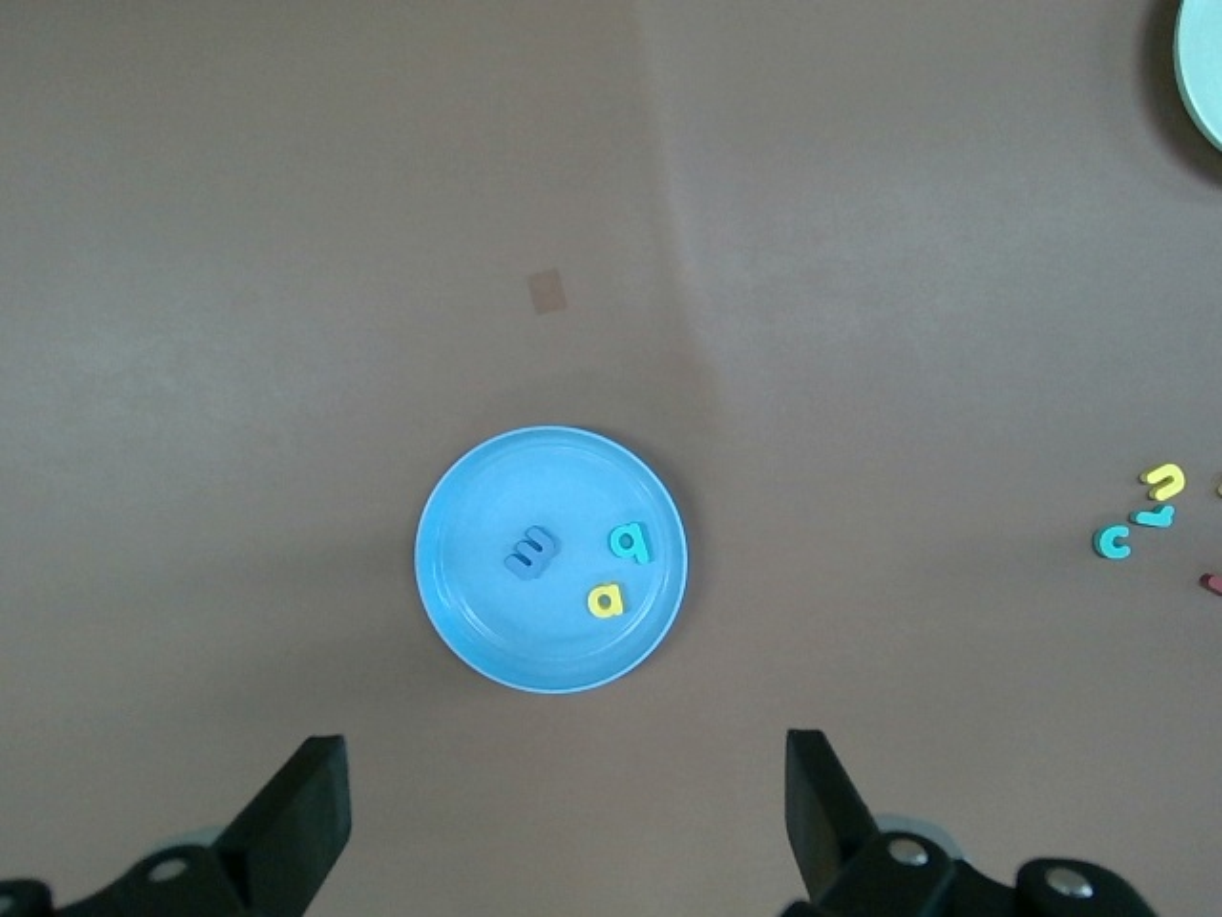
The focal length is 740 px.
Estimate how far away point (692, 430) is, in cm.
54.8
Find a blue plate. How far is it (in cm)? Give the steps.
Pixel: (548, 539)
Edges: (455, 464), (646, 655)
Size in the image = sqrt((646 - 455)^2 + (655 - 464)^2) = 270 px
Real size ≈ 19.6 cm
Depth = focal length * real size / size in the image = 740 * 19.6 / 270 = 53.7 cm
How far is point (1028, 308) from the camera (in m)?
0.53
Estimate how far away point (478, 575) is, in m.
0.56
